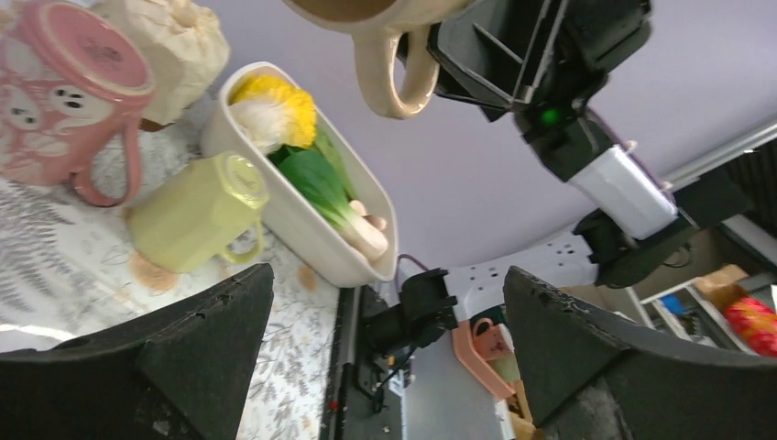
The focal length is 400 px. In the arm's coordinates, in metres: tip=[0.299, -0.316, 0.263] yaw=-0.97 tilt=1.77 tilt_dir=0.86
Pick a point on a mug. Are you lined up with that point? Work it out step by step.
Mug: at (76, 78)
Going straight down, the gripper lands: below the image
Offset right in the image ≈ -0.158 m
Offset up in the image ≈ 0.148 m
Image right, in the arm's axes = (cos(yaw), sin(yaw)) = (cos(-0.97), sin(-0.97)) = (0.565, -0.825)
Image up, in the arm's axes = (-sin(yaw), cos(yaw)) = (0.825, 0.565)
Move = offset right × image right + offset up × image up = -0.158 × (0.565, -0.825) + 0.148 × (0.825, 0.565) = (0.033, 0.214) m
New position = tip + move = (0.299, -0.316) + (0.033, 0.214) = (0.332, -0.102) m
Length of the move = √(0.033² + 0.214²) = 0.217 m
Lined up (within 0.02 m)? 0.217 ≥ 0.02, so no
